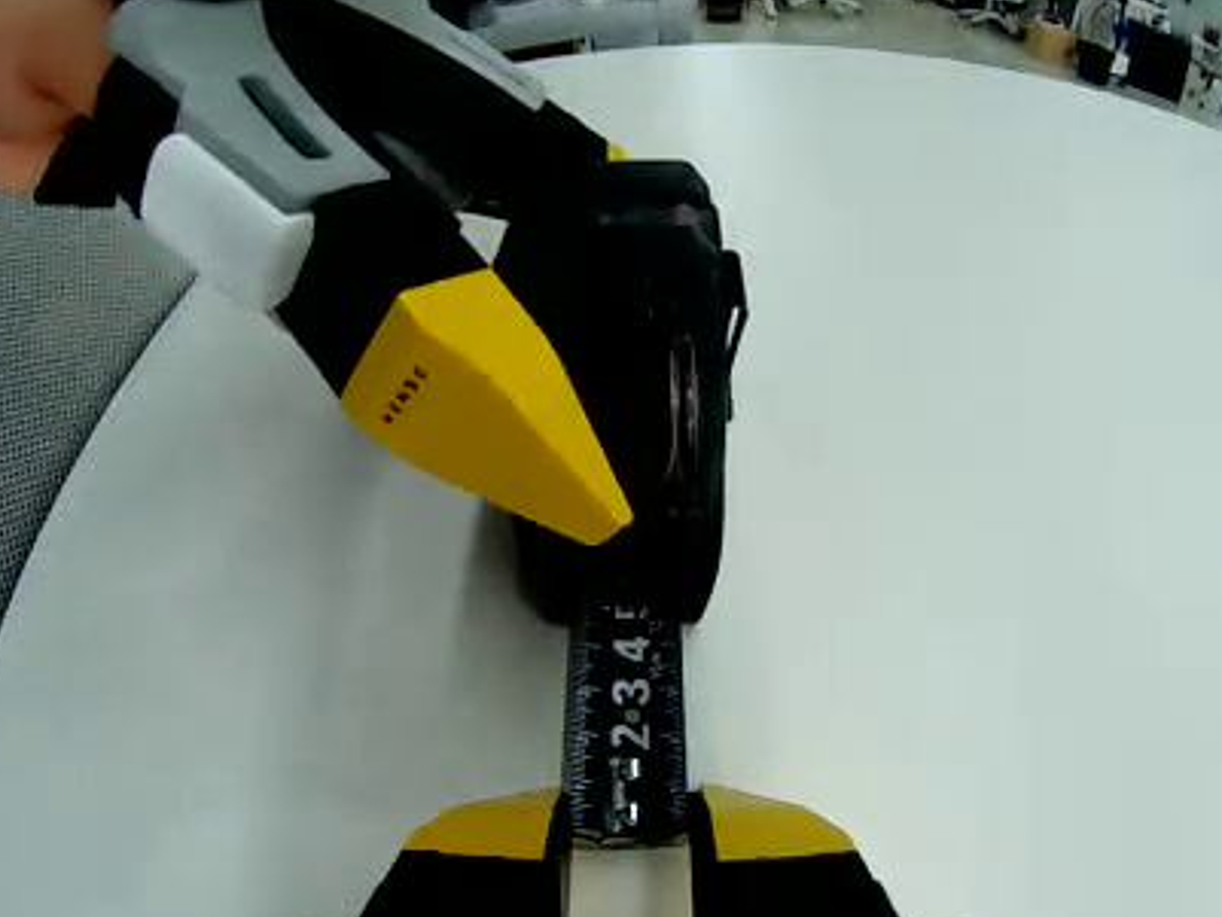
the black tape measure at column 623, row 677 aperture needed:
2.3 cm
